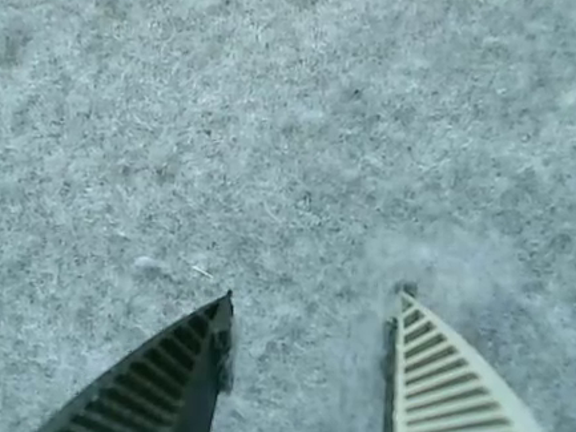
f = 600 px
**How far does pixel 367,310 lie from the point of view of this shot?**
15 cm.

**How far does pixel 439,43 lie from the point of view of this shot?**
16 cm.

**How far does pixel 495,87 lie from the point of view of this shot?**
16 cm.

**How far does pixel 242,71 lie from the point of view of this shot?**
17 cm.

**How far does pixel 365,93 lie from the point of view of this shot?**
16 cm.

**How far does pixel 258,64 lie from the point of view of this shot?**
17 cm.

